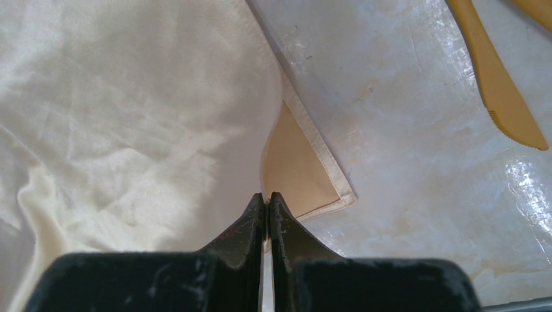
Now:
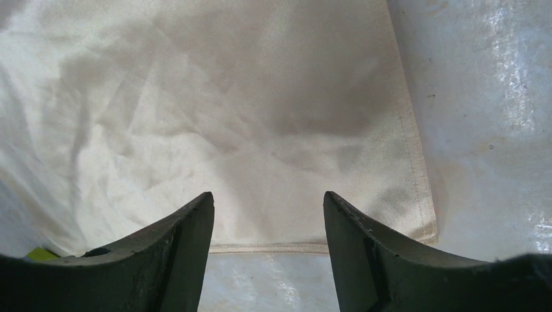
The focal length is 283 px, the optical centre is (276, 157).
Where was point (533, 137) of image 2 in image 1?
[398, 72]
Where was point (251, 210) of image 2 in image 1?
[201, 207]
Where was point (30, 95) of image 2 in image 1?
out of view
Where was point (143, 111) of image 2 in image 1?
[77, 137]
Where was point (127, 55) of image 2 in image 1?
[47, 87]
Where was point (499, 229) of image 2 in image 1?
[406, 162]
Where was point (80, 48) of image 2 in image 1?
[1, 91]
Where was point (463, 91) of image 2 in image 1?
[331, 47]
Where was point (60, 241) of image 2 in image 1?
hidden
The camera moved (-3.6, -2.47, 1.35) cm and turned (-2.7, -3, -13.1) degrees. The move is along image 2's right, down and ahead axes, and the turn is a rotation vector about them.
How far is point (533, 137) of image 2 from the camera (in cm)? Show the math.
Same point in image 1: (398, 72)
Lens distortion: small
Without the rotation = (398, 72) rotated by (2.7, 3, 13.1) degrees = (436, 88)
Disparity in x = 436 - 533 = -97 px
Pixels from centre = 436 - 276 = 160 px
Depth = (focal length * move right - pixels from centre * move ahead) / disparity = (283 * (-3.6) - 160 * 1.35) / (-97) = (-1018.8 - 216) / (-97) = -1234.8 / (-97) = 12.7 cm
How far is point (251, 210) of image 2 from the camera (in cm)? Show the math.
Same point in image 1: (201, 207)
Lens distortion: small
Without the rotation = (201, 207) rotated by (2.7, 3, 13.1) degrees = (209, 177)
Disparity in x = 209 - 251 = -42 px
Pixels from centre = 209 - 276 = -67 px
Depth = (focal length * move right - pixels from centre * move ahead) / disparity = (283 * (-3.6) - (-67) * 1.35) / (-42) = (-1018.8 - (-90.45)) / (-42) = -928.35 / (-42) = 22.1 cm
